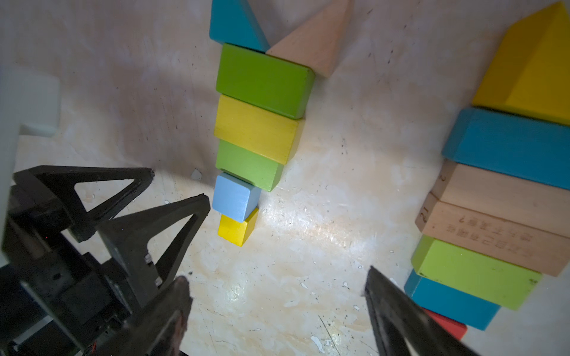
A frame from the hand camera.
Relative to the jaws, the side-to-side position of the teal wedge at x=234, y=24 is 3.0 cm to the left.
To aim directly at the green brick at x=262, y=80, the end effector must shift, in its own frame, up.
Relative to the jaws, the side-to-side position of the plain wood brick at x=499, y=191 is 13.3 cm to the right.
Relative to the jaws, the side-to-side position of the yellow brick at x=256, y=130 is 1.7 cm to the left.
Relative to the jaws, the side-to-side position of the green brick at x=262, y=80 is 1.2 cm to the left.
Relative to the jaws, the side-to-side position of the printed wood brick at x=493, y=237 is 13.6 cm to the right.
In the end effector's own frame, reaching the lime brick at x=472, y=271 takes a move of 13.0 cm to the right, 2.9 cm down and 3.1 cm forward.
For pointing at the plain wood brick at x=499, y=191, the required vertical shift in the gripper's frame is up.
